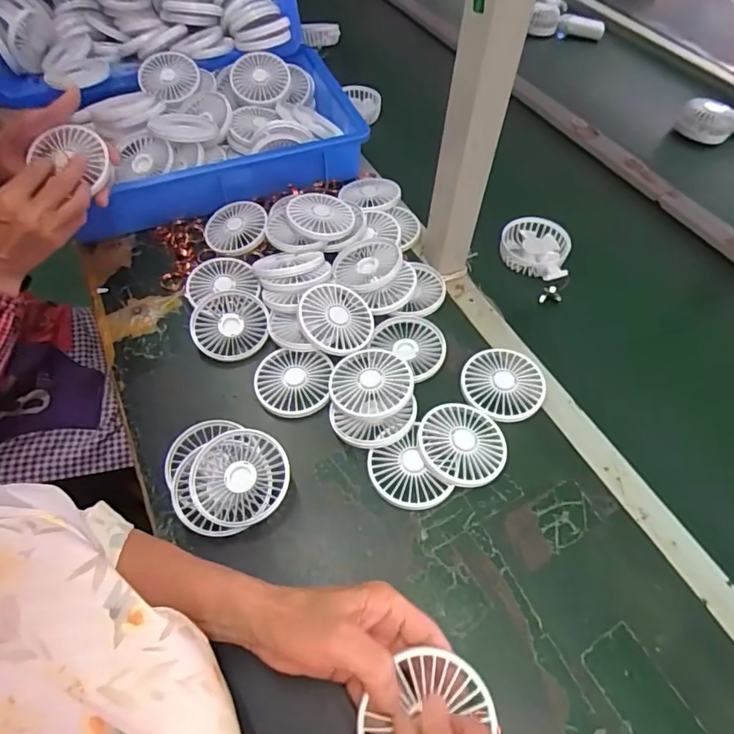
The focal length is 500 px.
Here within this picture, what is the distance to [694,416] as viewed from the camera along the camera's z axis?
79.6 cm

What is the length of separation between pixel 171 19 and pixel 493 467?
813mm

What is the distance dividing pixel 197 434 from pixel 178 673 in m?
0.27

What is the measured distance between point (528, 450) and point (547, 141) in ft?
1.98

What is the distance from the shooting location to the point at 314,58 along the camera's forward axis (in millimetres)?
799

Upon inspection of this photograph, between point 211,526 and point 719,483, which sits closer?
point 211,526

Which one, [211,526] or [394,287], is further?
[394,287]

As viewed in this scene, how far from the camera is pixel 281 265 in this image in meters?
0.59

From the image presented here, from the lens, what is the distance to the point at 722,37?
4.148ft

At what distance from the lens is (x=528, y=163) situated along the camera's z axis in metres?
0.84

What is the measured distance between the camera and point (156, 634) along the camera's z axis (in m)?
0.26

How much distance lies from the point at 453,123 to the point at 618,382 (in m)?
0.53

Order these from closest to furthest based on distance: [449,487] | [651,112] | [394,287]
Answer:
[449,487], [394,287], [651,112]

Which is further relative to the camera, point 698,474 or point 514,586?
point 698,474

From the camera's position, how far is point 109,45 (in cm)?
79.5

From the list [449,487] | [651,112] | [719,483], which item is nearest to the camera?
[449,487]

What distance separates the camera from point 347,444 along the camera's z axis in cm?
50.6

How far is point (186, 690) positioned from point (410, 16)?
125.6 cm

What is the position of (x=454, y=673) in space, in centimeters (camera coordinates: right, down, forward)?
(5.8, 20.3, 33.1)

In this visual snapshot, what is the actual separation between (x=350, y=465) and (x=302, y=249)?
27.7cm

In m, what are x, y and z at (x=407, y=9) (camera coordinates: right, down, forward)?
(0.089, -0.781, 1.094)

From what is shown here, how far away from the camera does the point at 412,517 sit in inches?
18.43

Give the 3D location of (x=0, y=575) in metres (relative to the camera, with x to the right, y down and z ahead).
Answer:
(-0.161, 0.092, 0.221)
